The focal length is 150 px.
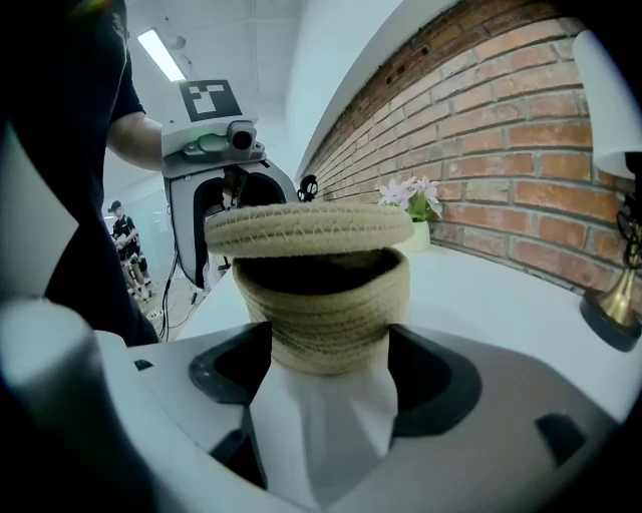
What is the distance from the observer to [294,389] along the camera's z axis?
100 mm

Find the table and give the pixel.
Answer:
(480, 291)

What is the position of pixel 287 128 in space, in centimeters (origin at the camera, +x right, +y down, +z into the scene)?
(-66.5, -228.3, 224.0)

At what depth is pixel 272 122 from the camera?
2268mm

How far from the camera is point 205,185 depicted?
0.342 feet

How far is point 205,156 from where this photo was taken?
0.10 m

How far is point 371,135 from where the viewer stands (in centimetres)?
58.2

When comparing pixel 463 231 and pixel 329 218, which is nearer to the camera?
pixel 329 218

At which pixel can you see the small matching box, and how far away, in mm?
(326, 301), 74 mm

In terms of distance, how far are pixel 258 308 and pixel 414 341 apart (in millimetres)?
99

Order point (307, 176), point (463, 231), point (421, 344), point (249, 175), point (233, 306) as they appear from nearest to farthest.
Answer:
point (421, 344), point (249, 175), point (233, 306), point (463, 231), point (307, 176)

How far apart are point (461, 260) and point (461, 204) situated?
0.15 m

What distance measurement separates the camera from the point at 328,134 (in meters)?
1.02

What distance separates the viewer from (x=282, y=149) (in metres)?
2.46

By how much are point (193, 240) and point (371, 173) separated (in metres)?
0.76

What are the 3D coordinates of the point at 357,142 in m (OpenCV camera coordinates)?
(0.182, -0.606, 0.701)

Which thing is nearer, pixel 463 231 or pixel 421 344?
pixel 421 344

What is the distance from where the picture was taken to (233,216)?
64 mm

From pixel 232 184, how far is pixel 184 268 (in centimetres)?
10.9
